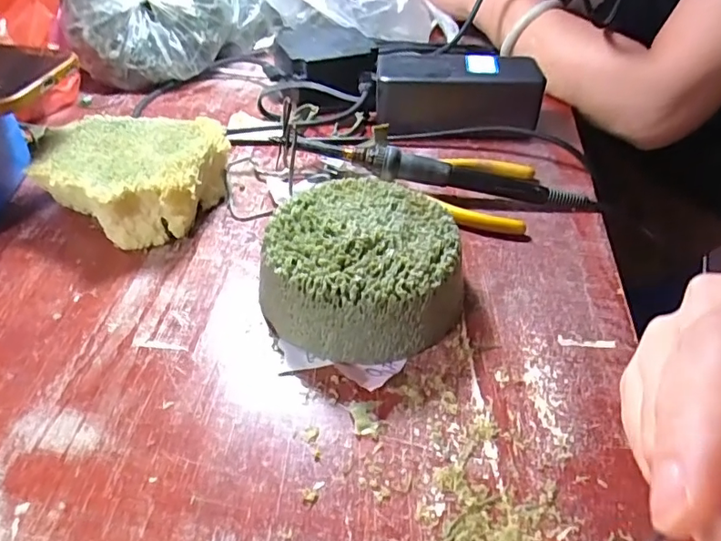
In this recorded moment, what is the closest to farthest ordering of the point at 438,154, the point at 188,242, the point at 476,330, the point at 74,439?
the point at 74,439 < the point at 476,330 < the point at 188,242 < the point at 438,154

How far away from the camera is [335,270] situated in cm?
25.3

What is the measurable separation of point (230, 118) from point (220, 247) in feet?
0.523

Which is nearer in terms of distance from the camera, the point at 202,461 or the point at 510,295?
the point at 202,461

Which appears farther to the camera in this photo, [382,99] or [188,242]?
[382,99]

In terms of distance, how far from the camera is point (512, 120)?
47.3 centimetres

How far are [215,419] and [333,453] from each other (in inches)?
2.25

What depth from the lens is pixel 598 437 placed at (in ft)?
0.777

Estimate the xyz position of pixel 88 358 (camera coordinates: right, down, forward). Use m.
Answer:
(-0.137, 0.044, 0.269)

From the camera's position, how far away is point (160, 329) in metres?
0.284

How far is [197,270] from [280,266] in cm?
8.3

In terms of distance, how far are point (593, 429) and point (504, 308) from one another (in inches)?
3.13

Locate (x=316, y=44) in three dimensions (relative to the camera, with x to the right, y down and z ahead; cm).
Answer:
(-3.9, -19.8, 46.8)

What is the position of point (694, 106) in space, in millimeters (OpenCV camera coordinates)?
(269, -132, 430)

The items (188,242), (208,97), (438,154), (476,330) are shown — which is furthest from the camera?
(208,97)

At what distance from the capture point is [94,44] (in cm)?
46.7

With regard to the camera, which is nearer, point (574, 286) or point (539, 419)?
point (539, 419)

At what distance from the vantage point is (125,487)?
0.720 ft

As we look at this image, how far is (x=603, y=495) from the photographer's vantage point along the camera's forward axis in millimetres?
216

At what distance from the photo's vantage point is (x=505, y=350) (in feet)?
0.896

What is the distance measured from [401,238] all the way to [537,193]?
13.9 centimetres

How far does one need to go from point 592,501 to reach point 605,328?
3.99 inches

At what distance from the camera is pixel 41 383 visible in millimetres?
257
